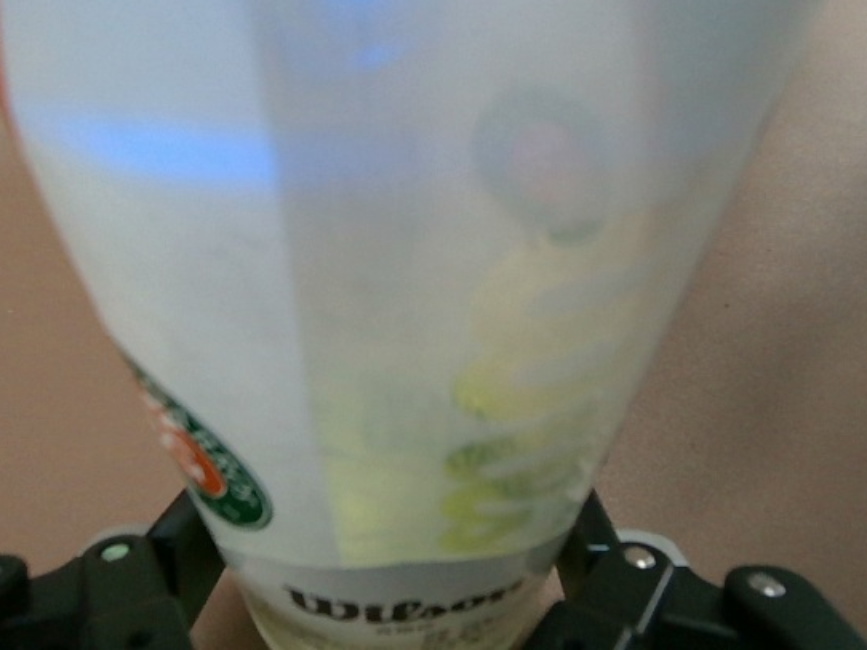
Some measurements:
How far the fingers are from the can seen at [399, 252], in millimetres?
120 mm

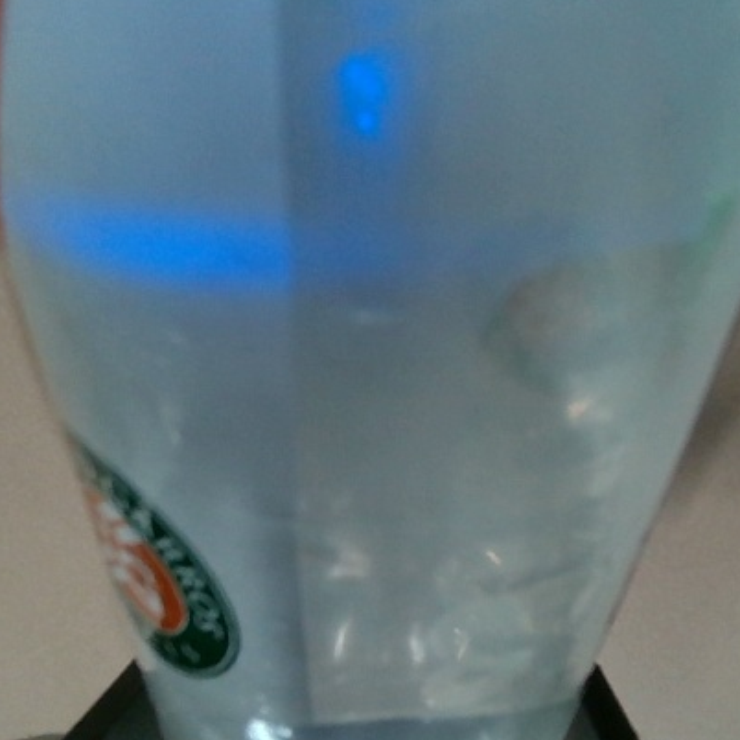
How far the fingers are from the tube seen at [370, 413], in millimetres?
114 mm

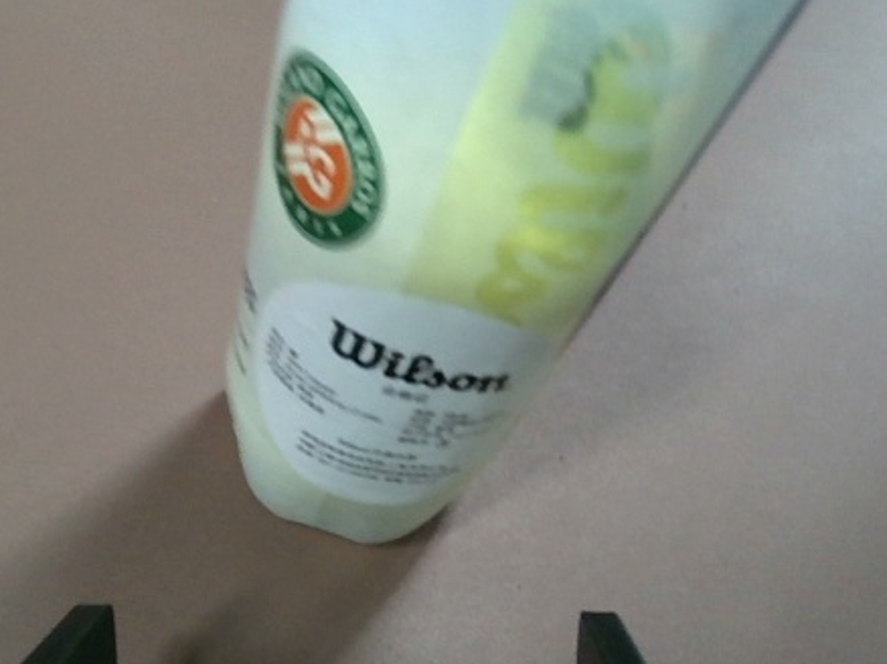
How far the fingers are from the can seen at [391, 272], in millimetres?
86 mm

